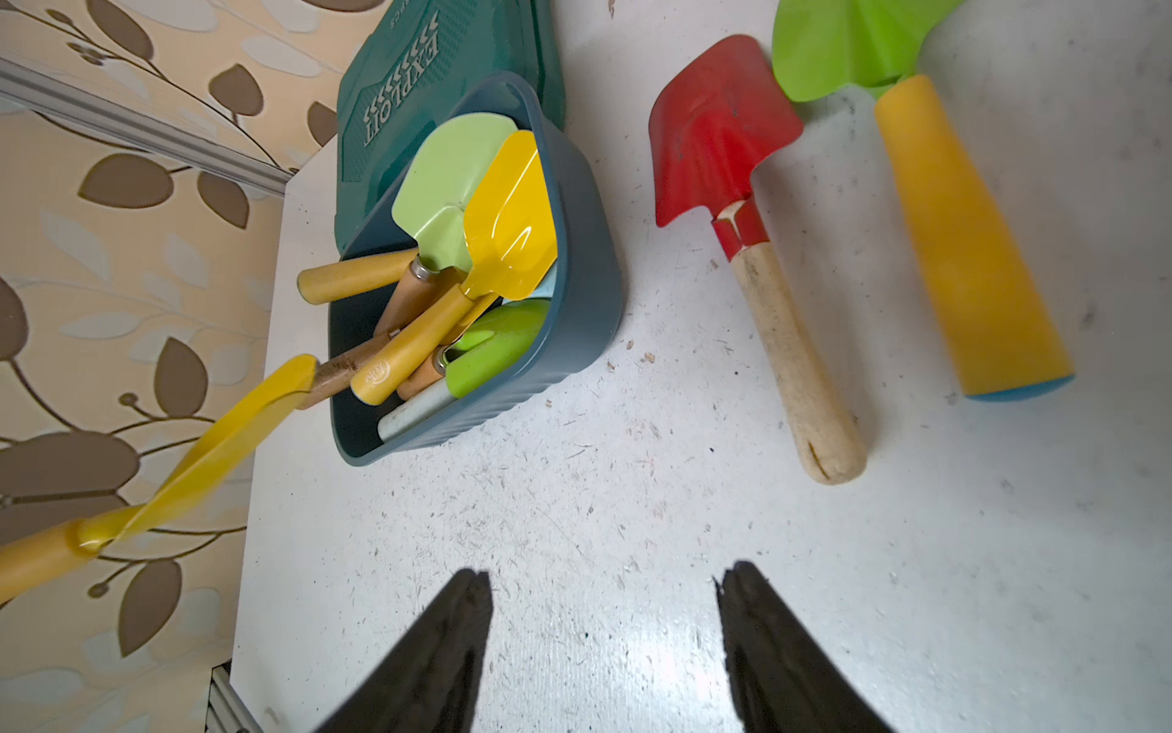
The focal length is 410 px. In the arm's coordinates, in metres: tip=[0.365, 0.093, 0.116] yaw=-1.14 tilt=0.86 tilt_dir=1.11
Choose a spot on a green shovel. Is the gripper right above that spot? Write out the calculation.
Green shovel: pixel (845, 51)
Spot straight below the gripper: (744, 517)
Error right in the picture ≈ 0.055 m
Error up in the picture ≈ 0.170 m
Picture right, in the arm's axes = (cos(yaw), sin(yaw)) = (cos(-1.14), sin(-1.14)) = (0.418, -0.909)
Picture up, in the arm's axes = (-sin(yaw), cos(yaw)) = (0.909, 0.418)
Move = error right × picture right + error up × picture up = 0.055 × (0.418, -0.909) + 0.170 × (0.909, 0.418) = (0.178, 0.021) m
Goal = tip + move = (0.365, 0.093) + (0.178, 0.021) = (0.543, 0.114) m
Length of the move = √(0.178² + 0.021²) = 0.179 m
Lined up (within 0.02 m)? 0.179 ≥ 0.02, so no
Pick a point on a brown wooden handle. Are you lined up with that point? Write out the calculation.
Brown wooden handle: pixel (343, 372)
Spot straight below the gripper: (744, 517)
Error right in the picture ≈ -0.244 m
Error up in the picture ≈ 0.071 m
Picture right, in the arm's axes = (cos(yaw), sin(yaw)) = (cos(-1.14), sin(-1.14)) = (0.418, -0.909)
Picture up, in the arm's axes = (-sin(yaw), cos(yaw)) = (0.909, 0.418)
Move = error right × picture right + error up × picture up = -0.244 × (0.418, -0.909) + 0.071 × (0.909, 0.418) = (-0.037, 0.251) m
Goal = tip + move = (0.365, 0.093) + (-0.037, 0.251) = (0.328, 0.344) m
Length of the move = √((-0.037)² + 0.251²) = 0.254 m
Lined up (within 0.02 m)? 0.254 ≥ 0.02, so no
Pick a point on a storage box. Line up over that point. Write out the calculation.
Storage box: pixel (572, 305)
Spot straight below the gripper: (744, 517)
Error right in the picture ≈ -0.055 m
Error up in the picture ≈ 0.087 m
Picture right, in the arm's axes = (cos(yaw), sin(yaw)) = (cos(-1.14), sin(-1.14)) = (0.418, -0.909)
Picture up, in the arm's axes = (-sin(yaw), cos(yaw)) = (0.909, 0.418)
Move = error right × picture right + error up × picture up = -0.055 × (0.418, -0.909) + 0.087 × (0.909, 0.418) = (0.056, 0.086) m
Goal = tip + move = (0.365, 0.093) + (0.056, 0.086) = (0.421, 0.179) m
Length of the move = √(0.056² + 0.086²) = 0.103 m
Already lined up (within 0.02 m)? 0.103 ≥ 0.02, so no
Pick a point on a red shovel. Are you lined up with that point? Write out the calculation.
Red shovel: pixel (716, 126)
Spot straight below the gripper: (744, 517)
Error right in the picture ≈ 0.006 m, ignoring height (the point only appears left of the landing spot because of the viewpoint)
Error up in the picture ≈ 0.158 m
Picture right, in the arm's axes = (cos(yaw), sin(yaw)) = (cos(-1.14), sin(-1.14)) = (0.418, -0.909)
Picture up, in the arm's axes = (-sin(yaw), cos(yaw)) = (0.909, 0.418)
Move = error right × picture right + error up × picture up = 0.006 × (0.418, -0.909) + 0.158 × (0.909, 0.418) = (0.146, 0.061) m
Goal = tip + move = (0.365, 0.093) + (0.146, 0.061) = (0.511, 0.154) m
Length of the move = √(0.146² + 0.061²) = 0.158 m
Lined up (within 0.02 m)? 0.158 ≥ 0.02, so no
